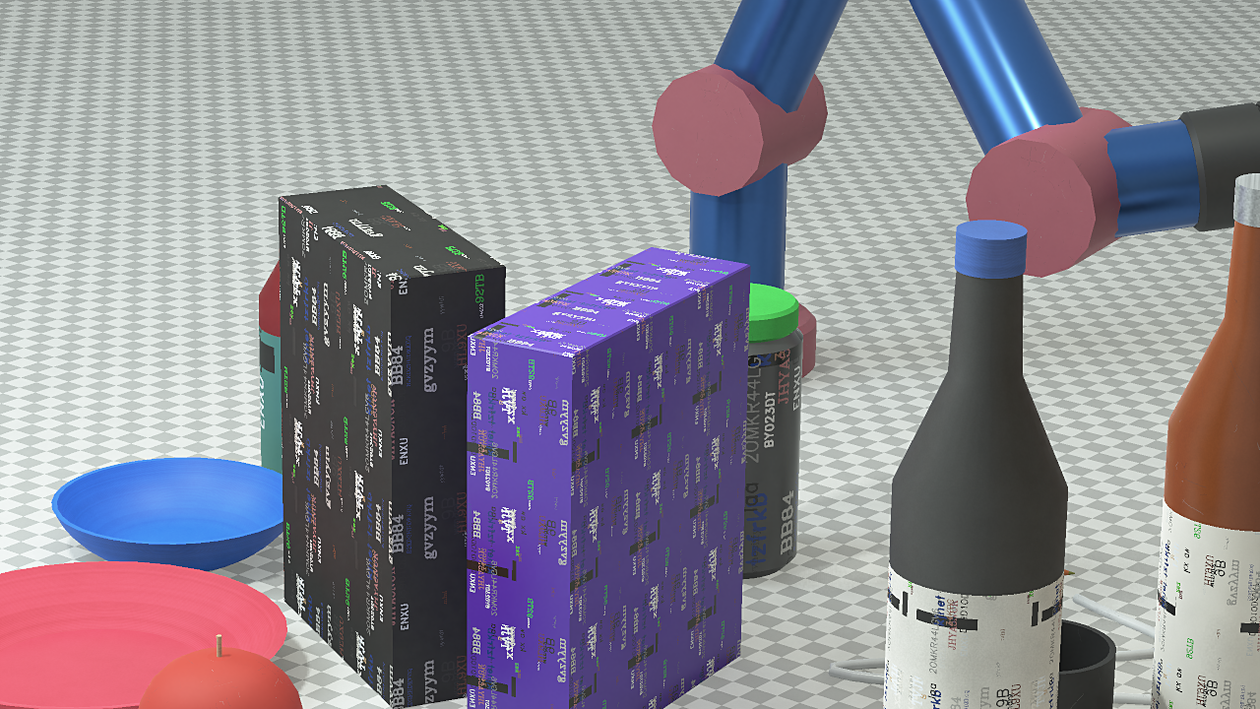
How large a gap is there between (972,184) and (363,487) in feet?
1.343

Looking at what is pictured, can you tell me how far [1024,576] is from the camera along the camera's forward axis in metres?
1.634

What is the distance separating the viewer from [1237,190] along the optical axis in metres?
1.697

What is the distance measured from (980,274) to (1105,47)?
1642 mm

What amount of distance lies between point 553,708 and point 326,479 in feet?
0.655

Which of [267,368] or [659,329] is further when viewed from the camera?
[267,368]

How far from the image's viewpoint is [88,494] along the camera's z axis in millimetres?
2098

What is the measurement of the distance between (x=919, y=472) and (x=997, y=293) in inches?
3.33

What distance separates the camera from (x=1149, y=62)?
3.173 metres

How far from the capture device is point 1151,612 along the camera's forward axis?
2018 mm

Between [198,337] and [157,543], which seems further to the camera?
[198,337]

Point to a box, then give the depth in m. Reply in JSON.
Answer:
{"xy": [608, 488], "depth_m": 1.799}

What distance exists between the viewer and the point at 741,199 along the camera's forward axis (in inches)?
91.90

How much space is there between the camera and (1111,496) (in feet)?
7.169

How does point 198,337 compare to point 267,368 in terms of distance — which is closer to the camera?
point 267,368

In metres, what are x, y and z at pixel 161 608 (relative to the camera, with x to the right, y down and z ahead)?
(-0.241, 0.130, 1.974)

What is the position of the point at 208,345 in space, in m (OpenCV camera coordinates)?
(-0.266, -0.006, 2.424)

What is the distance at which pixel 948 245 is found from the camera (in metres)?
2.658
